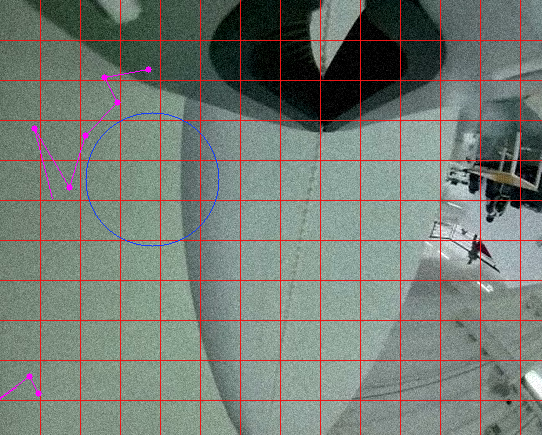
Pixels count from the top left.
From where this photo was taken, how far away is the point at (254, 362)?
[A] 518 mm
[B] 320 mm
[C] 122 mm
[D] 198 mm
D

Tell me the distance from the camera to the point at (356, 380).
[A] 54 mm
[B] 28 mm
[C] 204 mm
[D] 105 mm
C

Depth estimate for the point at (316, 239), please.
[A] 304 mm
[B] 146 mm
B

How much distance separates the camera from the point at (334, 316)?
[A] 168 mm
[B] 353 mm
A

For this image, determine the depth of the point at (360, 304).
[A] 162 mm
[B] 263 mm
A

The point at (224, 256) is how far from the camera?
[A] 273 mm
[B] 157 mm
B

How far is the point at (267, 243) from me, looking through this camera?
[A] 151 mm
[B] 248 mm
A

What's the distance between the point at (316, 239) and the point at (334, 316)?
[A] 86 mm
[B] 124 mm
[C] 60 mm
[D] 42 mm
A

